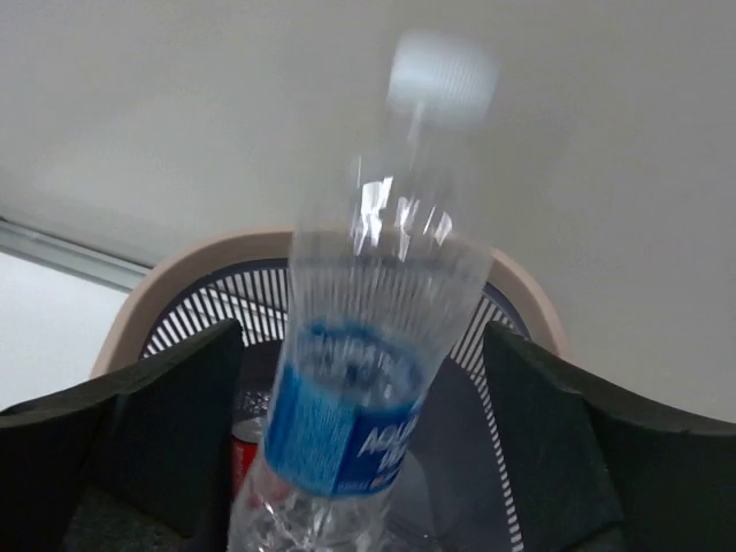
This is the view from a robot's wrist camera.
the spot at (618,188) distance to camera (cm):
34.1
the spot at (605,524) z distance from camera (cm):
7.0
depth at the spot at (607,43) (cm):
27.4
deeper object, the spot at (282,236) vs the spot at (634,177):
spot at (634,177)
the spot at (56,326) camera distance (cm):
57.6
